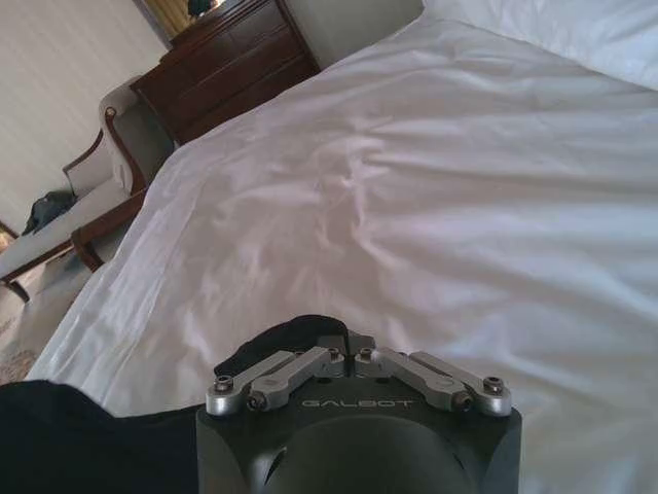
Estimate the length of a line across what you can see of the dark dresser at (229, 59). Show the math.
Physical span ≈ 110.7 cm
Opposite edges: (150, 104), (294, 23)
Apparent span = √((294 − 150)² + (104 − 23)²) = 165 px
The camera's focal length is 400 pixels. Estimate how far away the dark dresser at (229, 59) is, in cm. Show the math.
Depth = focal length × physical span / apparent span = 400 × 110.7 / 165 = 268.4 cm
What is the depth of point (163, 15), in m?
2.810
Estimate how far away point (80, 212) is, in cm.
301.6
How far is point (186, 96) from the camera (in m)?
2.709
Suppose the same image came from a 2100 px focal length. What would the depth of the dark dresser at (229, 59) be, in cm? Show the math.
Depth = focal length × physical span / apparent span = 2100 × 110.7 / 165 = 1408.9 cm
